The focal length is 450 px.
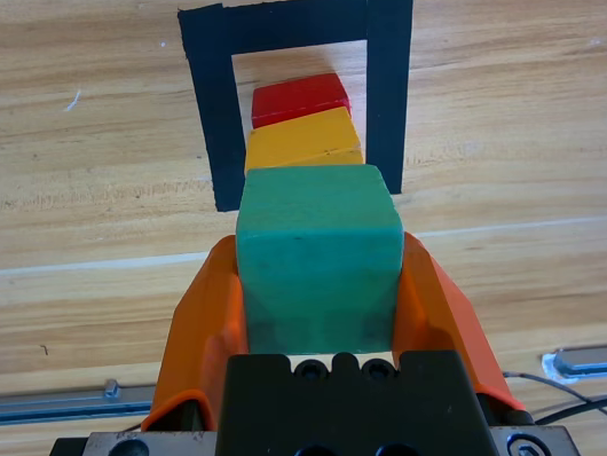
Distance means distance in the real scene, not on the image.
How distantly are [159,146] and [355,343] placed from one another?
15.3cm

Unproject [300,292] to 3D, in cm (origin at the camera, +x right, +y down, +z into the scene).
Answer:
(-0.1, 1.6, 11.4)

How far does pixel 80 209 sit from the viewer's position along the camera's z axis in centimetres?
24.3

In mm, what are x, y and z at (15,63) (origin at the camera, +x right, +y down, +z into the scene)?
(-132, -76, 200)

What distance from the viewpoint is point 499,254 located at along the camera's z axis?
279 mm

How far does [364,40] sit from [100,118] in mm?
132

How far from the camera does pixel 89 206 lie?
24.3 cm

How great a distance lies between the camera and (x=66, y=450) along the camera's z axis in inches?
2.84

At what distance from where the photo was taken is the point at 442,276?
11.2 cm

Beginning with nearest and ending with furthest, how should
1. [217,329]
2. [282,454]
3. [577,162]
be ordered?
1. [282,454]
2. [217,329]
3. [577,162]

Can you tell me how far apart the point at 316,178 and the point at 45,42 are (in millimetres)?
154

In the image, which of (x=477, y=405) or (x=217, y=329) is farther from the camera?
(x=217, y=329)

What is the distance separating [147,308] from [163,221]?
6.9 centimetres

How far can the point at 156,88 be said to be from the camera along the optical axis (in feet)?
0.690

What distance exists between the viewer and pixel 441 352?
0.080 meters

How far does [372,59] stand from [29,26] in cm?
15.4

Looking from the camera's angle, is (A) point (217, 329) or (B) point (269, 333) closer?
(A) point (217, 329)

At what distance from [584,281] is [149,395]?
30.6 cm

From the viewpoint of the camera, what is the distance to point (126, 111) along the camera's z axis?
21.5cm

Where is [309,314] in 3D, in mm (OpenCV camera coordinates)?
(2, 23, 118)

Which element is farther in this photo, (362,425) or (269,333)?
(269,333)

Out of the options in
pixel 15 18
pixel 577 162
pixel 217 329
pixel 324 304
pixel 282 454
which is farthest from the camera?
pixel 577 162

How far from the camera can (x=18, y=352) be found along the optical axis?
0.991 feet
